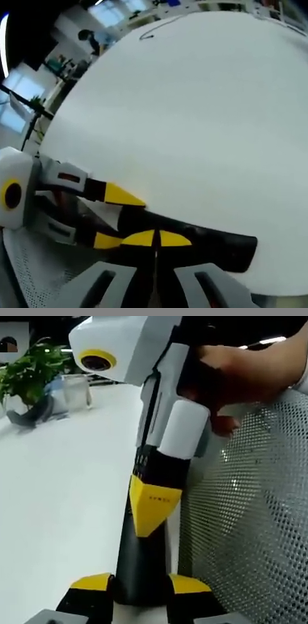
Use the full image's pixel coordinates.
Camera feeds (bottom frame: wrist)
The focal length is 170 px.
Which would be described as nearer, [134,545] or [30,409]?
[134,545]

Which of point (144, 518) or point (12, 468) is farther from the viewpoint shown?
point (12, 468)

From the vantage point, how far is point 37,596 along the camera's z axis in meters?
0.09

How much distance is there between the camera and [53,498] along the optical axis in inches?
7.31

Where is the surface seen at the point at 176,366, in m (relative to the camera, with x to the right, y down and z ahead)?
(0.012, -0.053, 0.076)

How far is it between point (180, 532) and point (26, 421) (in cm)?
52.8

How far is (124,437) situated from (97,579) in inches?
11.17

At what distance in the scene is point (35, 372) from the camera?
1.339ft

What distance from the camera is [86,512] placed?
17.0 cm

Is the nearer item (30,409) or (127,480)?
(127,480)

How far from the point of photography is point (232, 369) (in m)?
0.09

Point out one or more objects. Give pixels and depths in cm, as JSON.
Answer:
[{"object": "plant", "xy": [32, 372], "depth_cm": 39.8}, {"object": "table", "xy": [12, 516], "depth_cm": 15.4}]

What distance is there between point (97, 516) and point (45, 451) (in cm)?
22.2

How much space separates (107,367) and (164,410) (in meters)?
0.06

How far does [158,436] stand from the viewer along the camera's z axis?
87 millimetres

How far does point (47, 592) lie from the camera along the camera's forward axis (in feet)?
0.30

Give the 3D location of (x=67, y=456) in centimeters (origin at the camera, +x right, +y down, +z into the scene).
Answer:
(-15.1, -2.7, 27.4)

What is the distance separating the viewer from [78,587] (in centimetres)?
6.9
